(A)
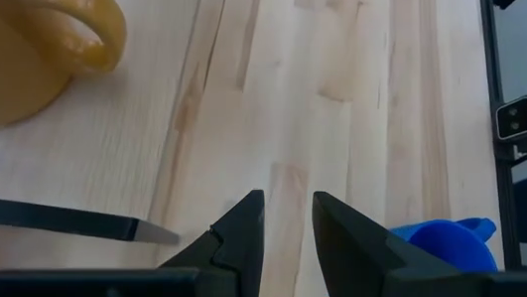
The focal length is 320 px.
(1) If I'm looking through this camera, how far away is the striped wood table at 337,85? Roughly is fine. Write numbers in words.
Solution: sixteen inches
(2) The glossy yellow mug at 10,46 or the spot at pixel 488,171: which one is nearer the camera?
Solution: the glossy yellow mug at 10,46
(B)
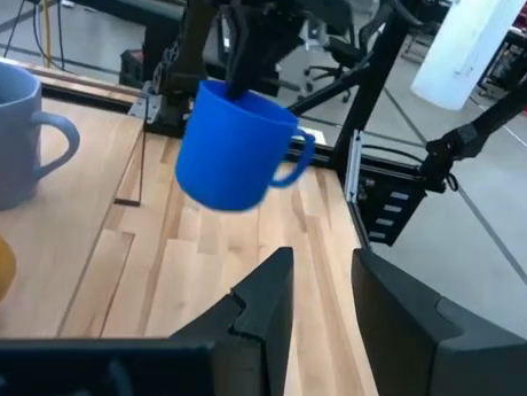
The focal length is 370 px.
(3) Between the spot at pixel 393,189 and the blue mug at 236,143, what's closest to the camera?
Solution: the blue mug at 236,143
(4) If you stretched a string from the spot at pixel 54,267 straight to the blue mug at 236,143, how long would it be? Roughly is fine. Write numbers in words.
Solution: seven inches
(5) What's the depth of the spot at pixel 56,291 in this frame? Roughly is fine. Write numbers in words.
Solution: eleven inches
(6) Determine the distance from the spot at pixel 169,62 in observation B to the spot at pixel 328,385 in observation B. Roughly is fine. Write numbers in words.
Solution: twenty-two inches
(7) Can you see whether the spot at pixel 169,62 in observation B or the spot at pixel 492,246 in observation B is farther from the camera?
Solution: the spot at pixel 492,246 in observation B
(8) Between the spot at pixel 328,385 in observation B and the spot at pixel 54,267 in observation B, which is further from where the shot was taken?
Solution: the spot at pixel 328,385 in observation B
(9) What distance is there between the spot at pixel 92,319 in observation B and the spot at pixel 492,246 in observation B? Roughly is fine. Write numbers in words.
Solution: one hundred inches
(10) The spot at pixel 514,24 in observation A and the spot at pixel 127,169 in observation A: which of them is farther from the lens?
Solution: the spot at pixel 514,24 in observation A
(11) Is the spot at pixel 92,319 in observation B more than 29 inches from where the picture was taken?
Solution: no
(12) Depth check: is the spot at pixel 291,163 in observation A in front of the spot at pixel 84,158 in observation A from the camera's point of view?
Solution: no
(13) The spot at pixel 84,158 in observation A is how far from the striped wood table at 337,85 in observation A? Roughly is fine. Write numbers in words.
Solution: twelve inches
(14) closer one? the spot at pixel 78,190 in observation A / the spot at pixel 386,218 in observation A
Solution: the spot at pixel 78,190 in observation A
